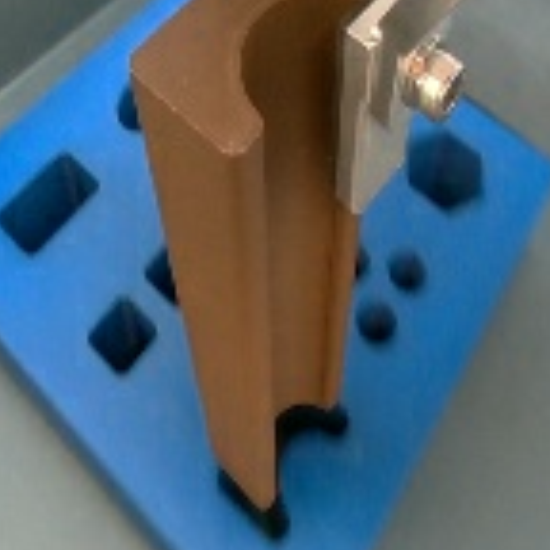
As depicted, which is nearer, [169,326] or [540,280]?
[169,326]

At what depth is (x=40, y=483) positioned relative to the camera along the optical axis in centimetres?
27.6

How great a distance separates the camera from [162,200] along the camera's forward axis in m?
0.133

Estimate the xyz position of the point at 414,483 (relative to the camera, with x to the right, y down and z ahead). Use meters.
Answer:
(0.066, 0.074, 0.284)

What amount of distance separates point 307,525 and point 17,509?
13.7cm

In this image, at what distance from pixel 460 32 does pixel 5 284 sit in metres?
0.296

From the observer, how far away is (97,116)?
30.6 cm

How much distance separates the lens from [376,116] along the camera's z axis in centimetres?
12.2

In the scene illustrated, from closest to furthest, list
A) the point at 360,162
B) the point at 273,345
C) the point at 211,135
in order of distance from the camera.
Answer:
the point at 211,135 < the point at 360,162 < the point at 273,345

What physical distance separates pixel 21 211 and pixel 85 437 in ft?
0.334

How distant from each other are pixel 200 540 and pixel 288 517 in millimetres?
33

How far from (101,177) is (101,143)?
1.7cm

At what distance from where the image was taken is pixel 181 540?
220mm

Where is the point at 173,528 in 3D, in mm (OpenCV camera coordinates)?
(-37, 70, 222)

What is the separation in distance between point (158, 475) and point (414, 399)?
10.6cm

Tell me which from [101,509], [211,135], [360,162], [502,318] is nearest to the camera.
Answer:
[211,135]

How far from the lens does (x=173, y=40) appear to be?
11.8 cm

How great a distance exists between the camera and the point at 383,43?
0.111 meters

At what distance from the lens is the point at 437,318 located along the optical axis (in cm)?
26.5

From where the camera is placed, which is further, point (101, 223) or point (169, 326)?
point (101, 223)

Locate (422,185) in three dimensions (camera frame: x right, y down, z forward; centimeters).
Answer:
(8.4, -3.8, 33.7)

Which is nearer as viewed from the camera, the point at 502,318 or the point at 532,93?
the point at 502,318

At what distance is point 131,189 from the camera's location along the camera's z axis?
28.7 centimetres
